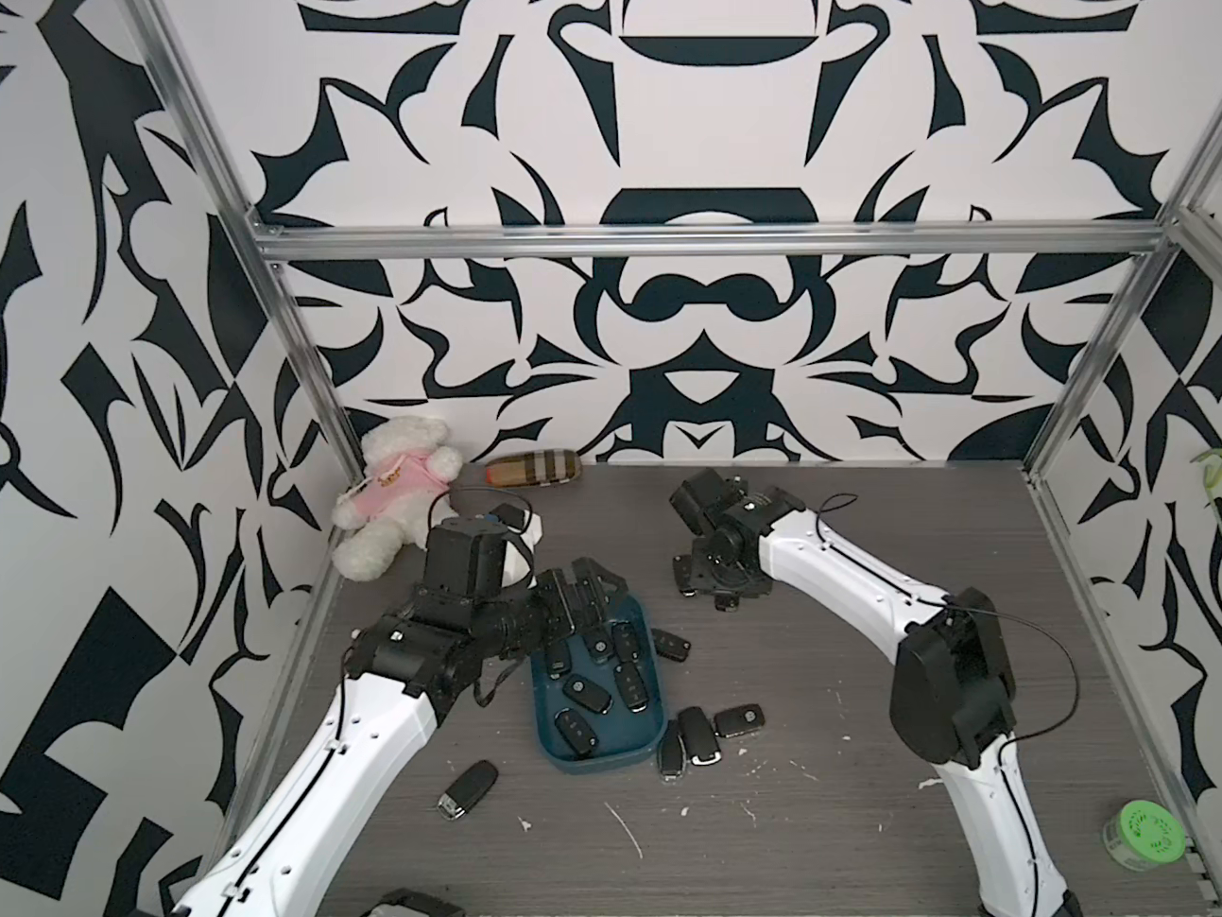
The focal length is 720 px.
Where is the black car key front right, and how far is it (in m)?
(747, 719), 0.924 m
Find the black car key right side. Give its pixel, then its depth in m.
(630, 675), 0.960 m
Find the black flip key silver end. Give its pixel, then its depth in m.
(671, 760), 0.895 m
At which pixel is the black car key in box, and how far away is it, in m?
(628, 652), 0.980 m
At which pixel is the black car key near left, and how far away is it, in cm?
(474, 787), 87.0 cm
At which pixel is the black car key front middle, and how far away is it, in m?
(703, 747), 0.902 m
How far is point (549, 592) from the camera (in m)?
0.678
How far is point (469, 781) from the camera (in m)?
0.878
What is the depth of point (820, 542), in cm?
66.2
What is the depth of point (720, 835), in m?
0.844
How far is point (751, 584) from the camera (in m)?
0.876
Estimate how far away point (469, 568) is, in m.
0.575
